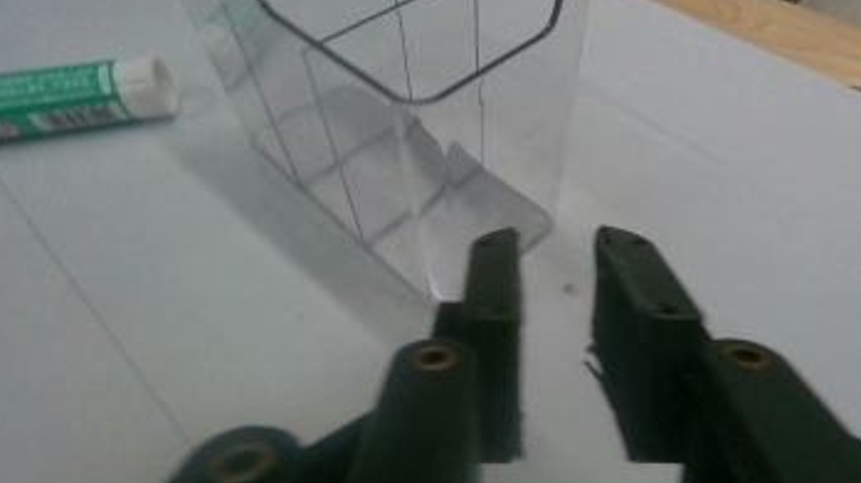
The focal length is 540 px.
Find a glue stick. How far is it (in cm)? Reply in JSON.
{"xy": [48, 102], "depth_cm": 21.1}
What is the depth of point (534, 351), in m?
0.170
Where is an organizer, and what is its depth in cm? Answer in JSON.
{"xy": [393, 52], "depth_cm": 22.7}
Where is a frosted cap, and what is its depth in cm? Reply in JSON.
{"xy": [146, 87], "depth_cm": 21.9}
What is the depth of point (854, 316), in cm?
18.1
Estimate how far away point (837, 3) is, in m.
1.521
